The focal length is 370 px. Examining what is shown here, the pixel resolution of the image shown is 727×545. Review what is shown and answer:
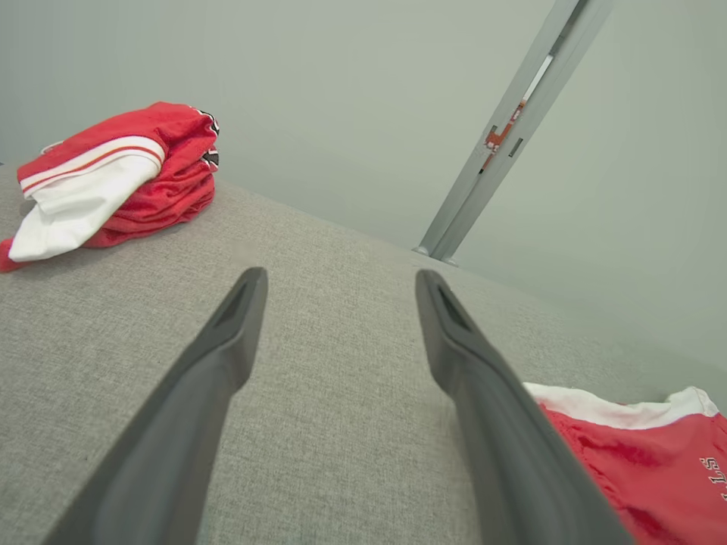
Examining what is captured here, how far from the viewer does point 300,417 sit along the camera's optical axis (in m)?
0.21

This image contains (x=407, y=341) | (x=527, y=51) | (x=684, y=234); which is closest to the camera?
(x=407, y=341)

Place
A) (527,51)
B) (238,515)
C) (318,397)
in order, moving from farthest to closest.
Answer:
(527,51)
(318,397)
(238,515)

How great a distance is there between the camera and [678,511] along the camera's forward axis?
245mm

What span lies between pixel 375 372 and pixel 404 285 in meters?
0.13

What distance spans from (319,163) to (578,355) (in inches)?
20.11

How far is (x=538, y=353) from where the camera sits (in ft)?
1.16

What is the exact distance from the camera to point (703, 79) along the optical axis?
0.59 metres

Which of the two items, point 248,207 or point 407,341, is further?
point 248,207

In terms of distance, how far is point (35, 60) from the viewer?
23.37 inches

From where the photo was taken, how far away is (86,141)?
0.822 ft

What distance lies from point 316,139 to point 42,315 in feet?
1.80

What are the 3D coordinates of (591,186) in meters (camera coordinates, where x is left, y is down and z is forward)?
(-0.413, -0.157, 0.691)

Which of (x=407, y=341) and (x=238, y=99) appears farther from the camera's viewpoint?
(x=238, y=99)

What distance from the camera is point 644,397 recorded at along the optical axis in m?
0.37

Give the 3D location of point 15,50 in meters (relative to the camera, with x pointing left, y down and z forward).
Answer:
(0.641, -0.411, 0.583)

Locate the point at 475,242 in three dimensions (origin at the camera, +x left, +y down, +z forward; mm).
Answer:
(-228, -63, 766)

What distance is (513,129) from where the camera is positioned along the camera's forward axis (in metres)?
0.64

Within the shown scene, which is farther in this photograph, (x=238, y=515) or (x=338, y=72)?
(x=338, y=72)

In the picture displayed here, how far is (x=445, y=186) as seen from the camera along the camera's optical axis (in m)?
0.70

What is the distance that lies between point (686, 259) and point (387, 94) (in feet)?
2.21

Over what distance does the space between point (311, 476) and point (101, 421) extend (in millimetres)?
107

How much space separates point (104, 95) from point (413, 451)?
0.79 m
